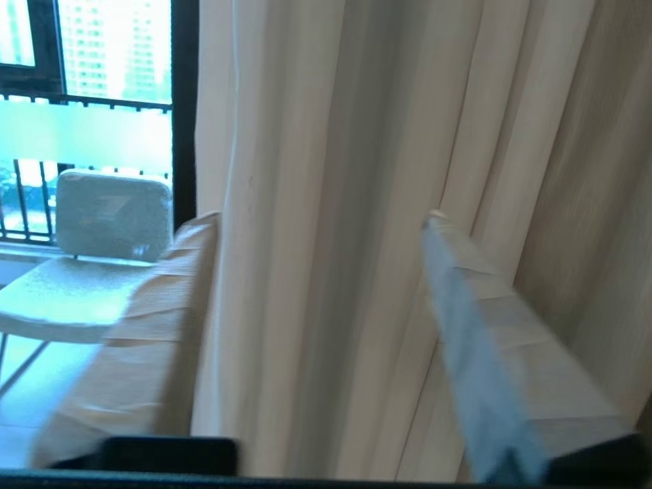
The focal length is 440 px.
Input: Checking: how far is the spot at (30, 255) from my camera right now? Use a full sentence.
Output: Along the camera's viewing axis, the spot at (30, 255) is 1.979 m out.
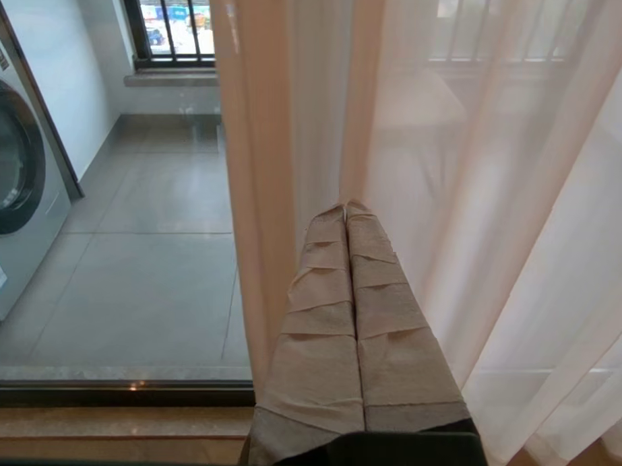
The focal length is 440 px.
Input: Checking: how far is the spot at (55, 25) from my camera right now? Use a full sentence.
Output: Along the camera's viewing axis, the spot at (55, 25) is 1.602 m out.
